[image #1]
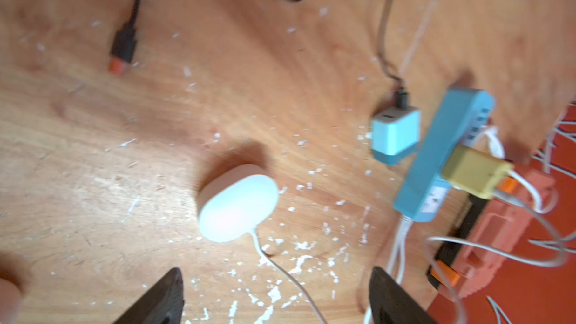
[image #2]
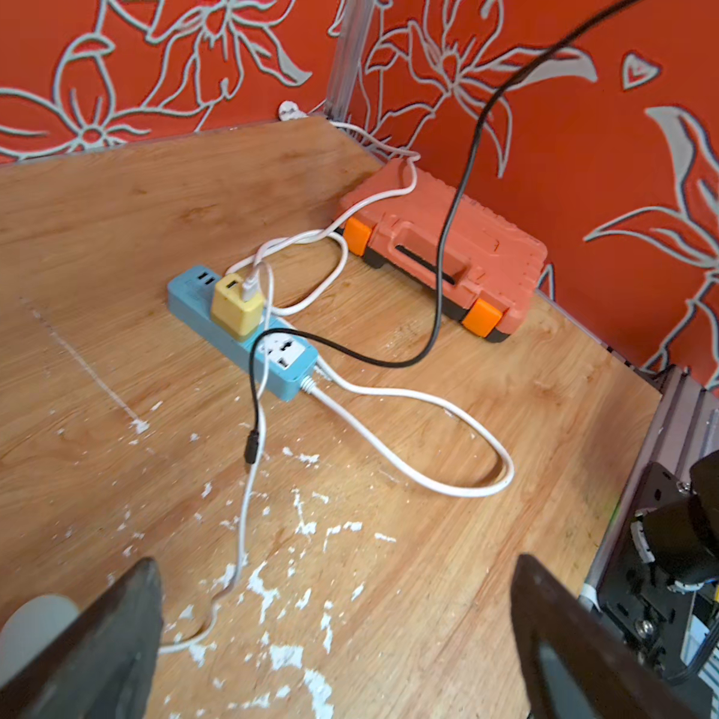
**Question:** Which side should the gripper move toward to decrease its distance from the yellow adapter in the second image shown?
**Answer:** left

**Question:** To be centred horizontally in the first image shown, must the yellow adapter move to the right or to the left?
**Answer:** left

